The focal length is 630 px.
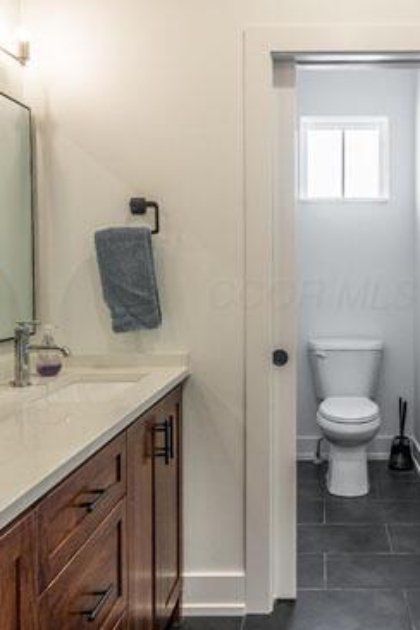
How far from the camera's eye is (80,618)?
4.57ft

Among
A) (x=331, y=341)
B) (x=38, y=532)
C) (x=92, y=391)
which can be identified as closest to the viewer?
(x=38, y=532)

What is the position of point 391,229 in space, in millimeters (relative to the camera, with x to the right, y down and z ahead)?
(1113, -517, 3690)

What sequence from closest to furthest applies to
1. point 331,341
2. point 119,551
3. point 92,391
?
1. point 119,551
2. point 92,391
3. point 331,341

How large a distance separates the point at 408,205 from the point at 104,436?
9.12 ft

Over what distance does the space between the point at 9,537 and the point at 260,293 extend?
52.1 inches

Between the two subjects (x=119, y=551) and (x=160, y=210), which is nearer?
(x=119, y=551)

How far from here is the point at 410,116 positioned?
3654 mm

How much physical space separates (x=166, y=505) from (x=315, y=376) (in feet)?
5.60

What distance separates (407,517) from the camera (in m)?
3.00

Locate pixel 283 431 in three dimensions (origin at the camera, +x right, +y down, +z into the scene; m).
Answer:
(0.28, 0.42, 2.33)

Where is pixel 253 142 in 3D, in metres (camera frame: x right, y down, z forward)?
(0.17, -0.61, 2.20)

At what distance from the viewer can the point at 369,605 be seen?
2.27m

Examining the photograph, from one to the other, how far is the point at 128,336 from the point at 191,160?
0.66 meters

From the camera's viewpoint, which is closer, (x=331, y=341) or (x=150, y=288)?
(x=150, y=288)

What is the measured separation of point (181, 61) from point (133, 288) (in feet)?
2.67

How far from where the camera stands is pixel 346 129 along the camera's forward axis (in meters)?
3.77

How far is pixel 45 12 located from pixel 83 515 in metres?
1.75

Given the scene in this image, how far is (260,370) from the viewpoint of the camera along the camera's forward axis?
224 cm

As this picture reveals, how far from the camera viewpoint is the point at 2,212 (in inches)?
84.2

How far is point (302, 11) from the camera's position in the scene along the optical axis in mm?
2151

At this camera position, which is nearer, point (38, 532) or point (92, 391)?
point (38, 532)

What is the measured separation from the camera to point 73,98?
2.31 meters
